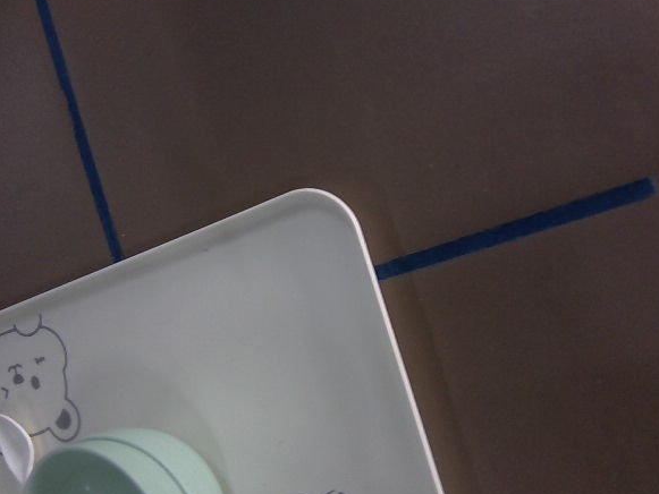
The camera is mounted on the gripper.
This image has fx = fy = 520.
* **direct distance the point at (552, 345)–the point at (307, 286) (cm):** 14.1
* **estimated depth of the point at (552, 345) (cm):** 27.7
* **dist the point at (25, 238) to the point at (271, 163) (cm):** 21.4
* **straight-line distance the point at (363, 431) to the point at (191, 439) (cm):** 12.4
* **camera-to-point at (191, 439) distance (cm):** 35.6
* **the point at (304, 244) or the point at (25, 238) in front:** point at (304, 244)
